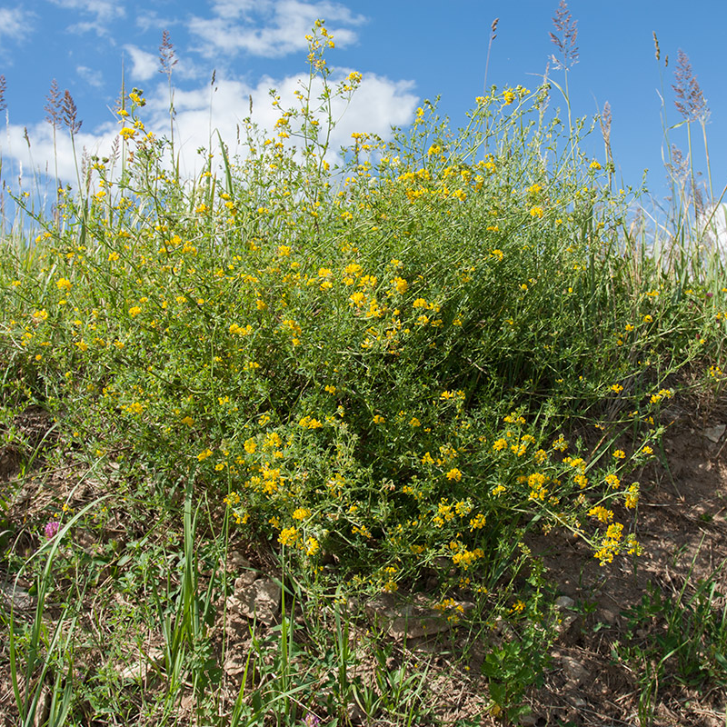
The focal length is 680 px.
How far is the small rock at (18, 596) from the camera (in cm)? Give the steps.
Edge pixels: (1, 588), (35, 603)
True span ≈ 13.4 cm
Span in the image = √((35 - 1)² + (603 - 588)²) = 37 px
Depth = focal length × true span / span in the image = 680 × 13.4 / 37 = 246.3 cm
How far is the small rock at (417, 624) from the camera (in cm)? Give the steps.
Edge pixels: (385, 628), (447, 617)
True span ≈ 21.4 cm
Span in the image = √((447 - 385)² + (628 - 617)²) = 63 px
Depth = focal length × true span / span in the image = 680 × 21.4 / 63 = 231.0 cm
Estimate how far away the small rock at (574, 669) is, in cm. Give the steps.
Edge pixels: (558, 660), (588, 678)
True span ≈ 12.4 cm
Span in the image = √((588 - 558)² + (678 - 660)²) = 35 px
Depth = focal length × true span / span in the image = 680 × 12.4 / 35 = 240.9 cm
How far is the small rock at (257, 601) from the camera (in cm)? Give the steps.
Edge pixels: (227, 601), (280, 601)
True span ≈ 18.4 cm
Span in the image = 280 - 227 = 53 px
Depth = focal length × true span / span in the image = 680 × 18.4 / 53 = 236.1 cm
